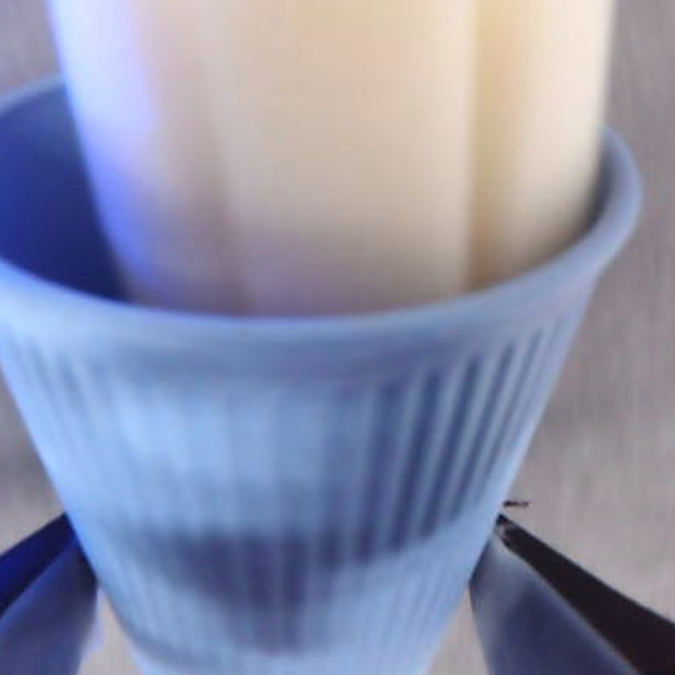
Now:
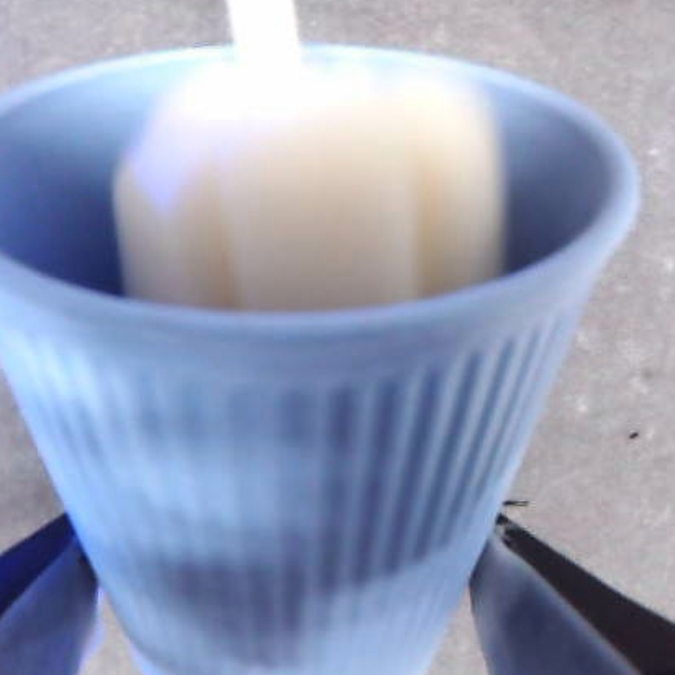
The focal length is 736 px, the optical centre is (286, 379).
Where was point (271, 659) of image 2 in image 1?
moved
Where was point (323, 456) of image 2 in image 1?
moved
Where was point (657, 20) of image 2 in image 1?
out of view
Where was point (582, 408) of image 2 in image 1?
out of view
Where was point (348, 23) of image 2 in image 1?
out of view
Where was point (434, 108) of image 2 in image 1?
out of view
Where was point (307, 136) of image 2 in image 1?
out of view
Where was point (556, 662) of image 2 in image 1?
on the gripper
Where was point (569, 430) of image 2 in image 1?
out of view
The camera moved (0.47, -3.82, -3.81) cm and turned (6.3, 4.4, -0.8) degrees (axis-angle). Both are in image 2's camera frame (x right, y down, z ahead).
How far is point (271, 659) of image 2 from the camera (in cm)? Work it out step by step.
In image 1: it moved, so can't triangulate
Estimated depth ~ 9.5 cm
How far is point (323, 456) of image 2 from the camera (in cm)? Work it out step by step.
In image 1: it moved, so can't triangulate
Estimated depth ~ 6.8 cm
